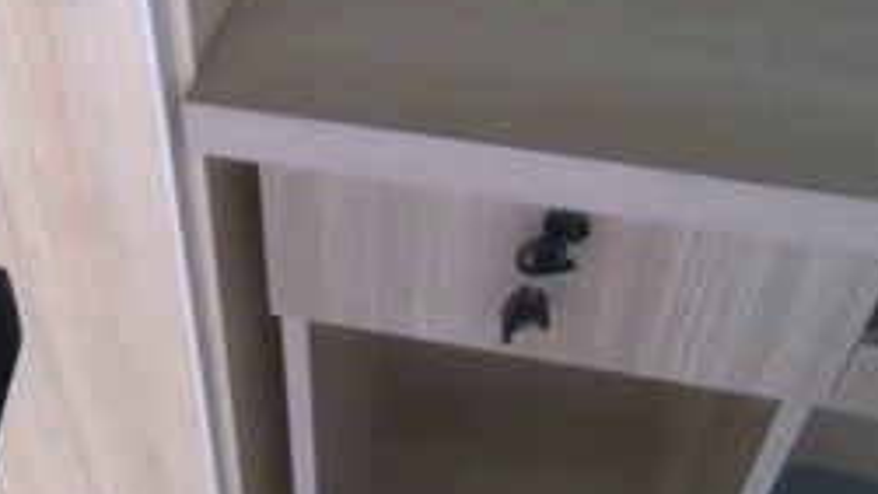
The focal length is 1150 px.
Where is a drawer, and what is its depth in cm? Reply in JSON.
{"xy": [711, 310], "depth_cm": 55.2}
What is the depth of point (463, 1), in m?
0.561
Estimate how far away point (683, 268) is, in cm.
53.5
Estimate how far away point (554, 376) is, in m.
1.148
